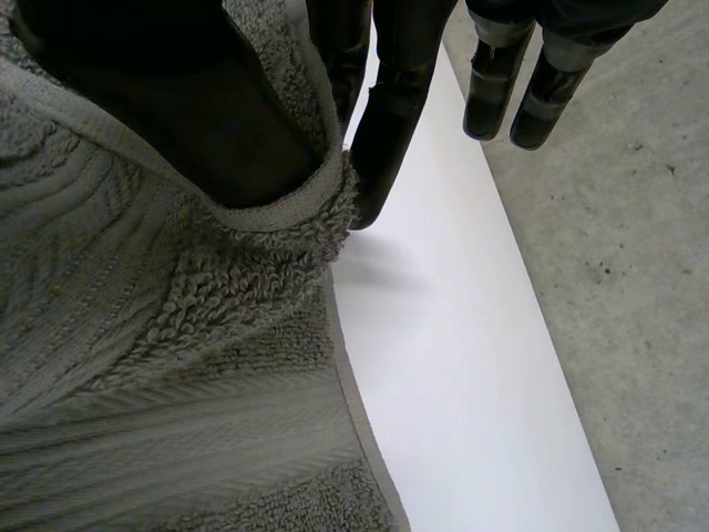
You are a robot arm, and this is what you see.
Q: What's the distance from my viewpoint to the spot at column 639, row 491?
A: 0.411 m.
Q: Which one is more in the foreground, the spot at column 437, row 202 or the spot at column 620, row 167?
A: The spot at column 437, row 202.
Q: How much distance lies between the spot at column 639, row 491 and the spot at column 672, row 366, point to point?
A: 0.123 m.
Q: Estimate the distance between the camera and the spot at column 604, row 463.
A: 0.432 m.
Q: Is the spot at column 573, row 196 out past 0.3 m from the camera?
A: Yes.
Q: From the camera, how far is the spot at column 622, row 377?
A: 0.434 m.
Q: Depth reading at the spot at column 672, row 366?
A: 0.409 m.
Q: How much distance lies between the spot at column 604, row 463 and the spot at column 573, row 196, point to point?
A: 0.282 m.
